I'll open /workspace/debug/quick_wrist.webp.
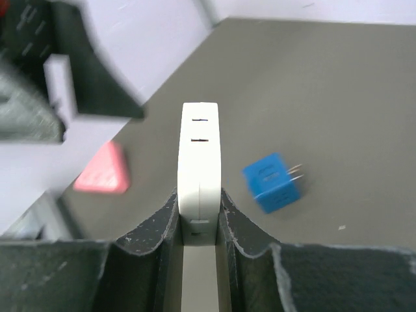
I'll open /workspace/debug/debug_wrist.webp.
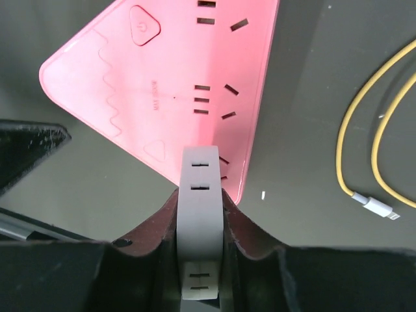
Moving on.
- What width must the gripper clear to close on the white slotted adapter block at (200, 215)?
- 0.7 inches
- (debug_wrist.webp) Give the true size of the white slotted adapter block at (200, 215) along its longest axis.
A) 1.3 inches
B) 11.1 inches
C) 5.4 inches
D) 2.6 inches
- D
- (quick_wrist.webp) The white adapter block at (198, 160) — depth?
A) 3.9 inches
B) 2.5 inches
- A
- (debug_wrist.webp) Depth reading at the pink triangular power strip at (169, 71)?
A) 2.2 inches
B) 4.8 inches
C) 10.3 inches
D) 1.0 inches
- B
